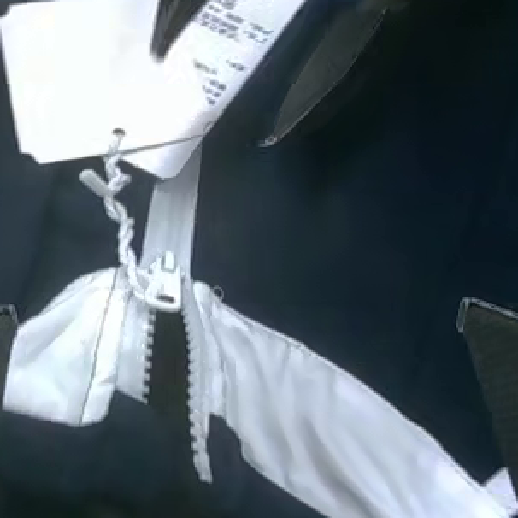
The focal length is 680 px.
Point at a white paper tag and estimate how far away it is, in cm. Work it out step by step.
Pixel: (82, 88)
Edge pixels: (10, 95), (266, 52)
Apparent span = sqrt((266 - 10)^2 + (95 - 52)^2) = 260 px
Real span ≈ 9.7 cm
Distance = focal length * real span / apparent span = 680 * 9.7 / 260 = 25.4 cm
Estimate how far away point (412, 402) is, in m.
0.184
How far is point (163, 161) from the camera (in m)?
0.232
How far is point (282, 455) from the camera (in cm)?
18.4
